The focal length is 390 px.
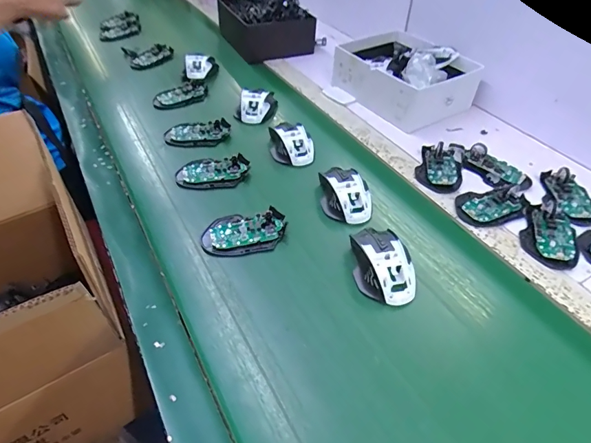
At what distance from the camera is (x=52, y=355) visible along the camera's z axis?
1.503ft

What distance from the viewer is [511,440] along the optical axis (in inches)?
15.88

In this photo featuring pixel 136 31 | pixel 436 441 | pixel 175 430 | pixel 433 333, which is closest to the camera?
pixel 175 430

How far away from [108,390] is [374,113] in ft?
2.217

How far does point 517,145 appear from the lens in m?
0.741

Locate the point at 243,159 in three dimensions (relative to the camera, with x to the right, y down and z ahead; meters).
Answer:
(-0.086, -0.104, 0.655)

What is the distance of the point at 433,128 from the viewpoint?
2.485 feet

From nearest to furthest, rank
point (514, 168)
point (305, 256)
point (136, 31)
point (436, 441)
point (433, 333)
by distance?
point (436, 441)
point (433, 333)
point (305, 256)
point (514, 168)
point (136, 31)

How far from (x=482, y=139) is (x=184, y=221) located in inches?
22.20

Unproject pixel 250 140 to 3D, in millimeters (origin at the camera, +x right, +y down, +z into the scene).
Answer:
(-82, -149, 725)

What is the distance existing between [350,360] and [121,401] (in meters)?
0.393

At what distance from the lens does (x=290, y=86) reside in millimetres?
892

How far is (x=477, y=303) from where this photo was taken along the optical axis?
0.478 m

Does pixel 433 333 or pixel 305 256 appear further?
pixel 305 256

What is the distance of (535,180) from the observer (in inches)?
25.63

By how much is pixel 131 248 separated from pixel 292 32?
693 millimetres

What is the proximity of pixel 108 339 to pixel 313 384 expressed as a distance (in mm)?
272

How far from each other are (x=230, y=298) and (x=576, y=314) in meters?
0.416

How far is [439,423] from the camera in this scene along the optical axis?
1.364 ft

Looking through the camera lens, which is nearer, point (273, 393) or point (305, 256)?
point (273, 393)

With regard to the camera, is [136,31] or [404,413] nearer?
[404,413]

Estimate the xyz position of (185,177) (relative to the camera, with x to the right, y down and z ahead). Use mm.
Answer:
(-176, -71, 628)

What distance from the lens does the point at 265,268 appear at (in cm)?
51.1
